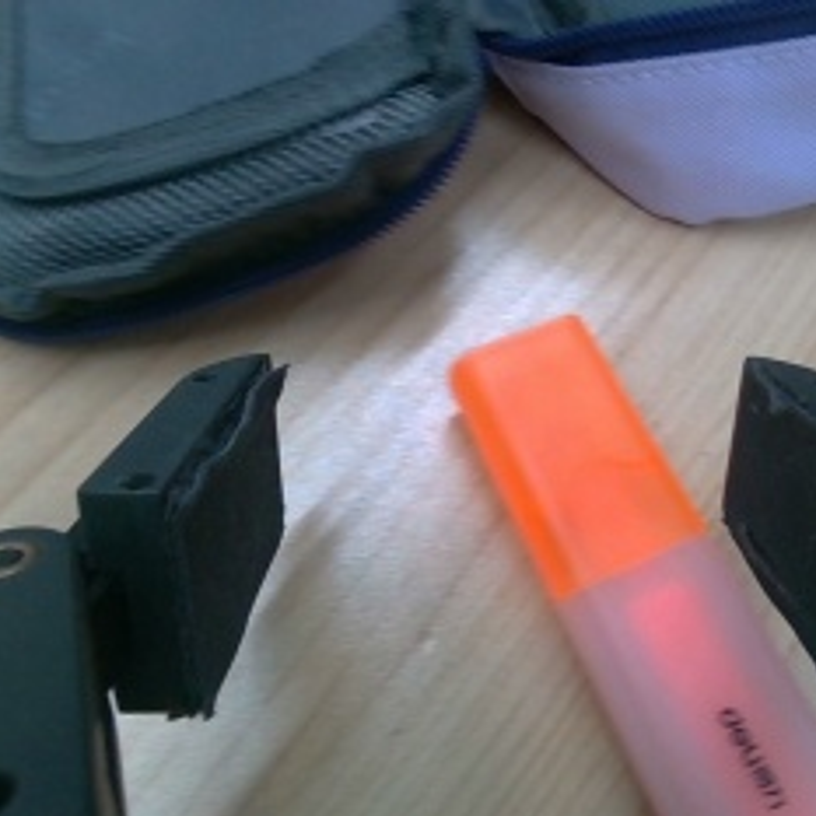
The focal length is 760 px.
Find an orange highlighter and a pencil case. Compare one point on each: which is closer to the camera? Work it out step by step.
Orange highlighter: pixel (740, 768), depth ≈ 9.3 cm
Pencil case: pixel (173, 148), depth ≈ 12.4 cm
Depths: 9.3 < 12.4
Closer: orange highlighter
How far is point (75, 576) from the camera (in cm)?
6.6
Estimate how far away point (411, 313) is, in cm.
13.8
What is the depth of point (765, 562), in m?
0.100
